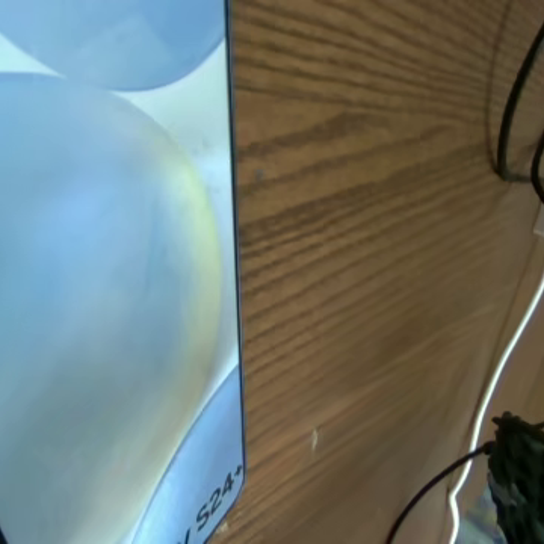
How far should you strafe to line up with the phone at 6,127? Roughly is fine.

0.03 m to the left.

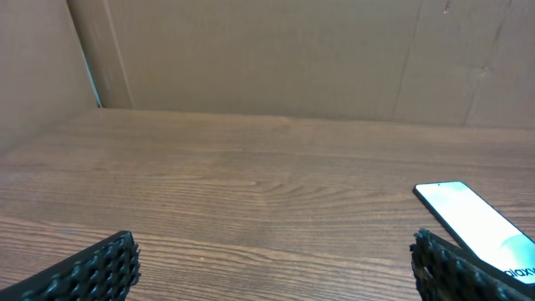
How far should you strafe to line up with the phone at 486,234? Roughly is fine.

0.25 m to the right.

